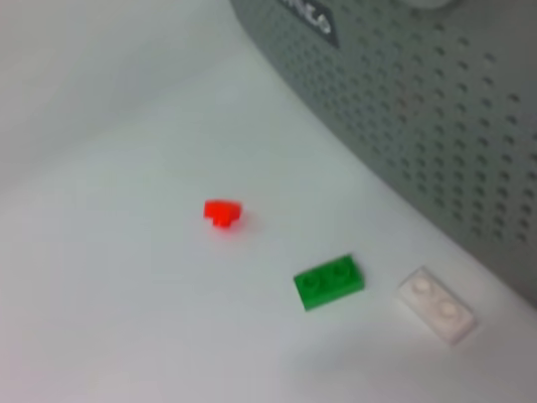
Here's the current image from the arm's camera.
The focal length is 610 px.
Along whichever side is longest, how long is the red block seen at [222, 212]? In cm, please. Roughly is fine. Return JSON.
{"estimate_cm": 2}
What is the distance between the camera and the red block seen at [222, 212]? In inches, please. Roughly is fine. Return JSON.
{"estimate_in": 13}
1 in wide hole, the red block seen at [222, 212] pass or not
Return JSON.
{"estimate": true}
